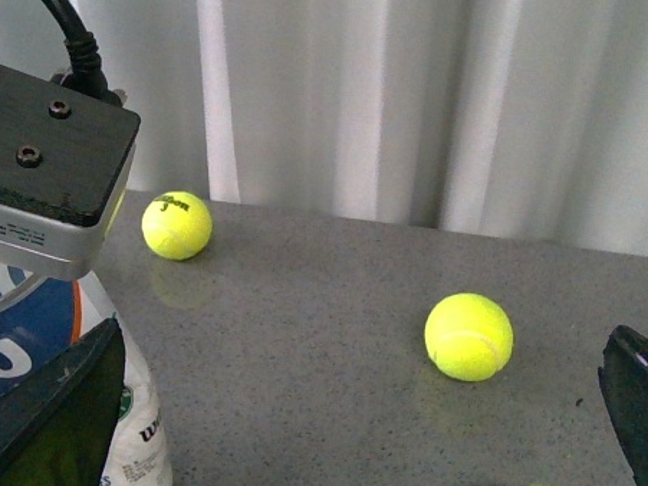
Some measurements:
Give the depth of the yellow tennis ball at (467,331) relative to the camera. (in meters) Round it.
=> 0.43
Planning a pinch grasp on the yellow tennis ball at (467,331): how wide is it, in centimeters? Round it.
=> 6
